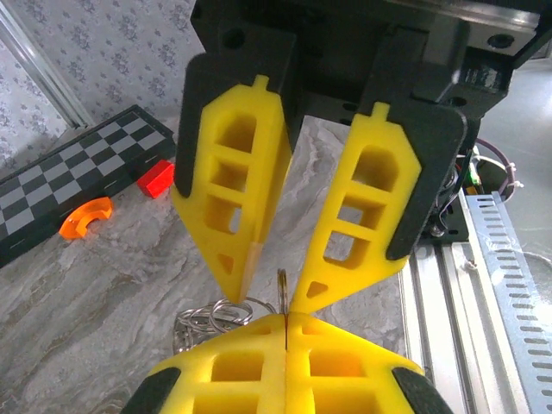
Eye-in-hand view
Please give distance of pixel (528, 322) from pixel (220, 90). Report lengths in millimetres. approximately 367 millimetres
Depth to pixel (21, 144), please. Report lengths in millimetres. approximately 721 millimetres
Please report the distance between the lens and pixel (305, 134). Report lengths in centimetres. approximately 58.4 centimetres
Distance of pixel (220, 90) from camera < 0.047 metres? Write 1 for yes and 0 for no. 0
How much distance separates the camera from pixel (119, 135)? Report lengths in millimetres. approximately 633 millimetres
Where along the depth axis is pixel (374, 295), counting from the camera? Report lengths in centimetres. approximately 36.6 centimetres
